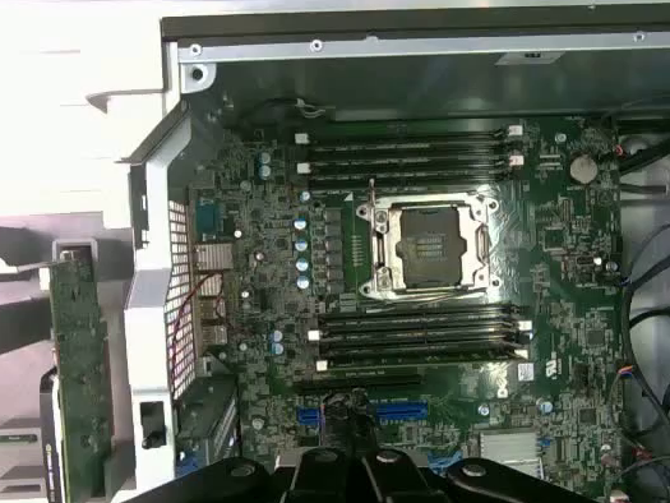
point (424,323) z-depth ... 0.361 meters
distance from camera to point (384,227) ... 0.359 meters
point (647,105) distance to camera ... 0.350 meters
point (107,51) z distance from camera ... 0.206 meters
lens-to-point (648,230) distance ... 0.381 meters
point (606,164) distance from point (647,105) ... 0.045 meters
